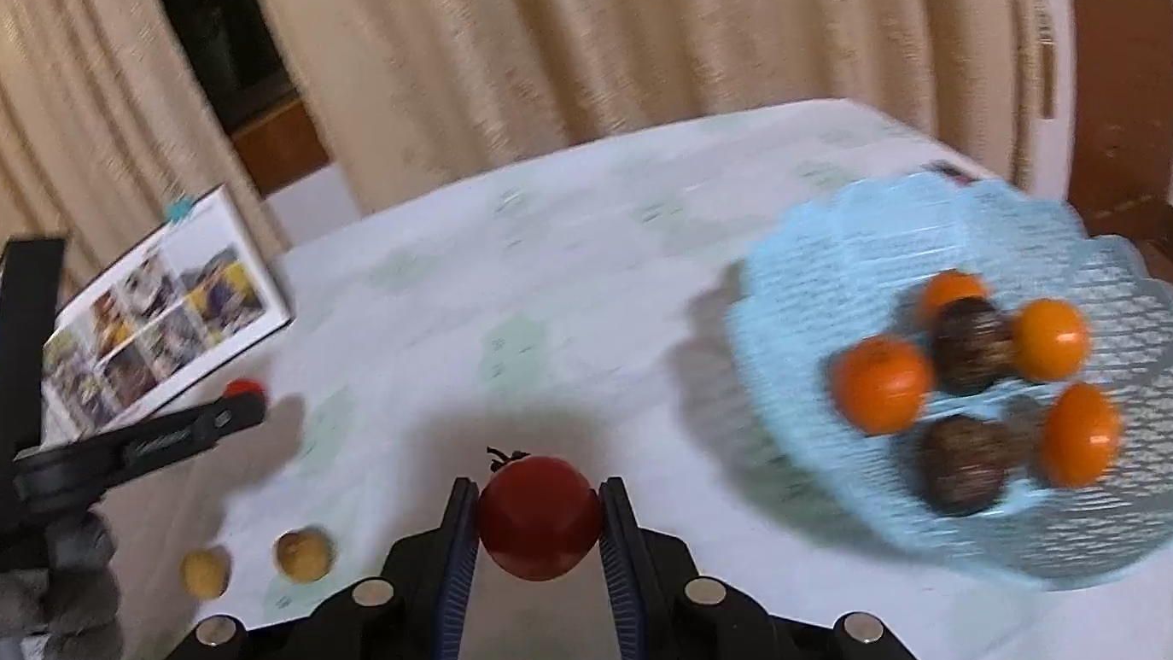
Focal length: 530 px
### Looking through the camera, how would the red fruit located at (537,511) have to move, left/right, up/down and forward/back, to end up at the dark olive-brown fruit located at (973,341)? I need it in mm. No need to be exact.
Right by 166 mm, up by 39 mm, forward by 41 mm

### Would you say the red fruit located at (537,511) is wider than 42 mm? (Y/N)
N

